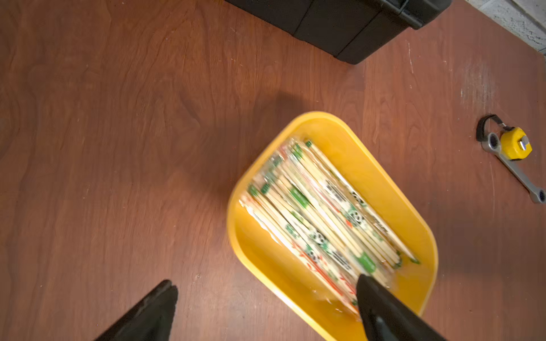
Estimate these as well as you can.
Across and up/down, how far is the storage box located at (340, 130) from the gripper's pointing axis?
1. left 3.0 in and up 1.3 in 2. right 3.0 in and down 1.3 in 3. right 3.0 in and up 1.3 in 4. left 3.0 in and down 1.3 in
3
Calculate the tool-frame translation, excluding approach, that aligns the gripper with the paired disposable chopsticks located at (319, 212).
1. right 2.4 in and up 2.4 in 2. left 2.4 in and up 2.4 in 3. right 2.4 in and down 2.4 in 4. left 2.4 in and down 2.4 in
3
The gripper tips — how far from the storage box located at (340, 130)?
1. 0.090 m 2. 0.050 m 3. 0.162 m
3
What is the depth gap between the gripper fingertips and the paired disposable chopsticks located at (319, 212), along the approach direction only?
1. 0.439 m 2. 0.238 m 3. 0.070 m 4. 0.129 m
4
